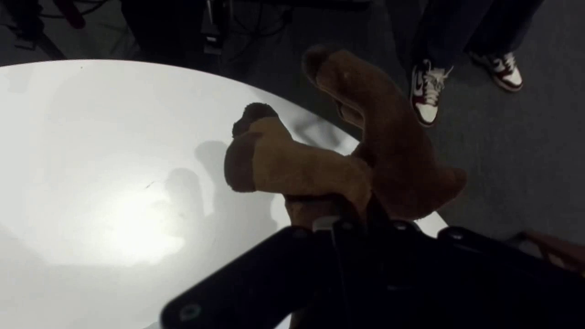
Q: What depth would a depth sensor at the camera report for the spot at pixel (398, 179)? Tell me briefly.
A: It's roughly 6.3 inches from the lens.
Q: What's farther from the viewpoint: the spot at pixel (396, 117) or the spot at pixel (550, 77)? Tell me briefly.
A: The spot at pixel (550, 77) is further away.
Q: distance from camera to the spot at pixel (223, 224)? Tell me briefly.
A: Roughly 14.6 inches from the viewpoint.
